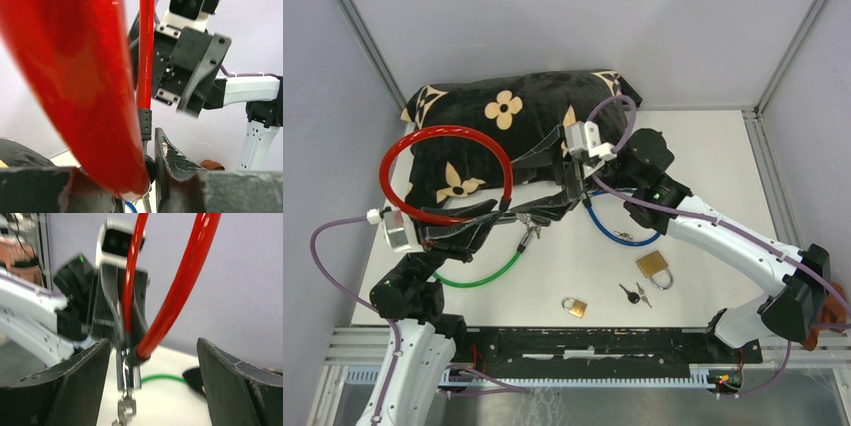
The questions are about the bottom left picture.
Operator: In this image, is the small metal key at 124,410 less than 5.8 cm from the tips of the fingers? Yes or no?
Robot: no
